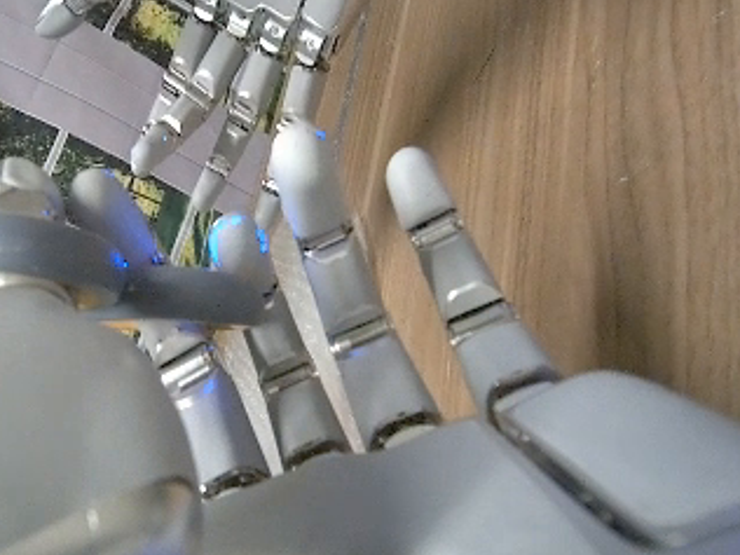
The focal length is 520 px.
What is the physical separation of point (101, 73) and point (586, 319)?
698 millimetres

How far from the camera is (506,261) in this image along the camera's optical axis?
0.292 meters

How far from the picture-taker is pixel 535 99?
325 millimetres

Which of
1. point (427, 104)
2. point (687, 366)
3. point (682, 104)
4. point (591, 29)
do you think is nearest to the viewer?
point (687, 366)

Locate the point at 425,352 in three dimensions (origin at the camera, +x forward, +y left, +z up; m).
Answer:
(0.316, -0.028, -0.040)

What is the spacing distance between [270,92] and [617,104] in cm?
16.5

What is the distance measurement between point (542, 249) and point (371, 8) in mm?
421

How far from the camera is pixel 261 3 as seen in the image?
269 mm

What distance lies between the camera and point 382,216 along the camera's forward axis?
0.415 metres

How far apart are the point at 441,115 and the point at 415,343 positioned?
6.22 inches

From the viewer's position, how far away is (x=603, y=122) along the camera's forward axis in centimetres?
27.9

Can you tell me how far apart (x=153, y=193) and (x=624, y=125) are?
1.916 ft

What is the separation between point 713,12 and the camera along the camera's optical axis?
257 millimetres

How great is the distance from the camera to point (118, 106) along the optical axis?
687mm

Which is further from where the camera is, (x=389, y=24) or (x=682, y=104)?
(x=389, y=24)

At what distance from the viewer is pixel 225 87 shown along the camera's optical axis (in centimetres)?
29.6

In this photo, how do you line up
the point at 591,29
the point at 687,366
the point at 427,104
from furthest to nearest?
1. the point at 427,104
2. the point at 591,29
3. the point at 687,366

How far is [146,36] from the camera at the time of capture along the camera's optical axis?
28.95 inches

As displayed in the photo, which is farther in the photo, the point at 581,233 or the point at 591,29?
the point at 591,29

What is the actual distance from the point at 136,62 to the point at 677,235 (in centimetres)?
71.5

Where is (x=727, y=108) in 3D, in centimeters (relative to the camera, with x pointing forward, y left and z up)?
(23.5, -12.0, 5.4)

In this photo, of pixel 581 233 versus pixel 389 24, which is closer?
pixel 581 233

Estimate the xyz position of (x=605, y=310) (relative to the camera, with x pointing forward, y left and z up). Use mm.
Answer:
(239, -87, -13)
